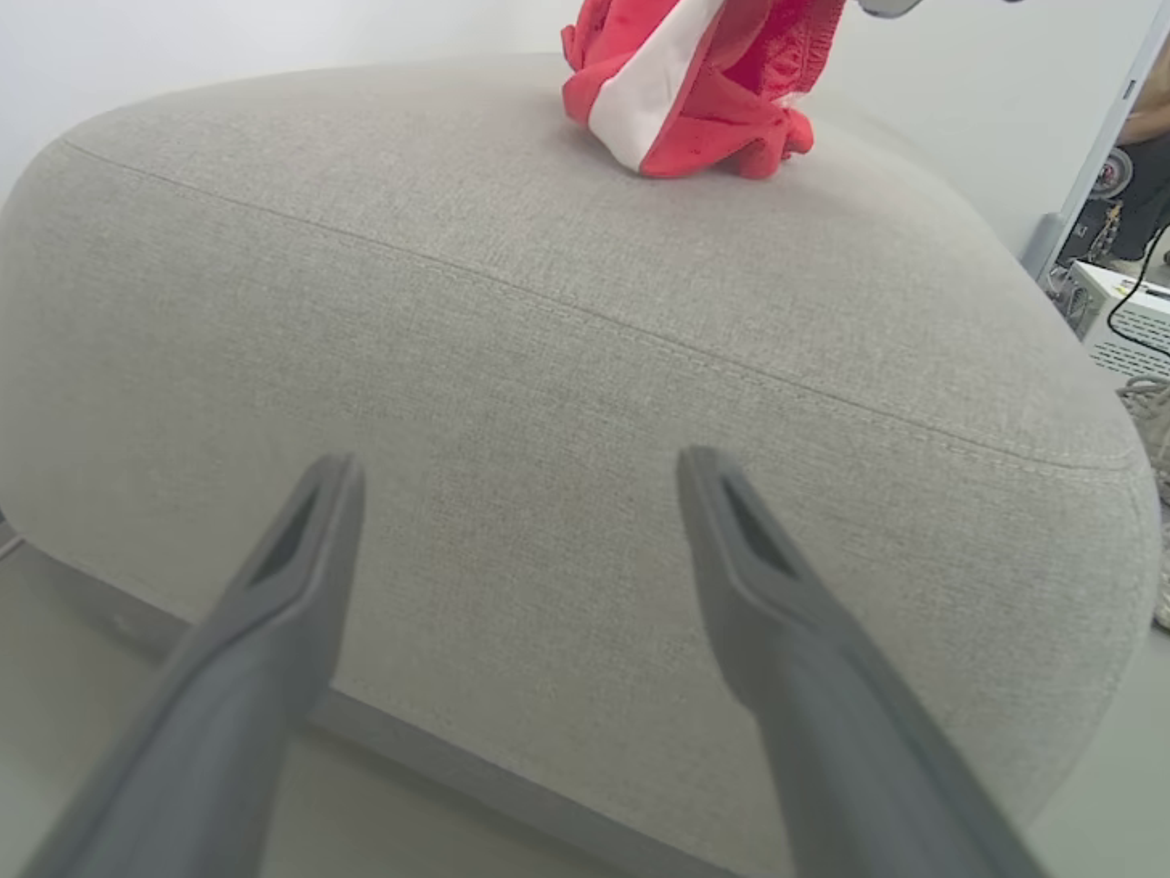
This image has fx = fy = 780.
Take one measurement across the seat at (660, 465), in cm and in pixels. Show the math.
Physical size: about 51.7 cm
Opposite edges: (5, 203), (1130, 653)
Size in pixels = sqrt((1130 - 5)^2 + (653 - 203)^2) = 1212 px
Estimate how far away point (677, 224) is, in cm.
34.3
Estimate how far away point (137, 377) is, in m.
0.347
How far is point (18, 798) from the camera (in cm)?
41.2
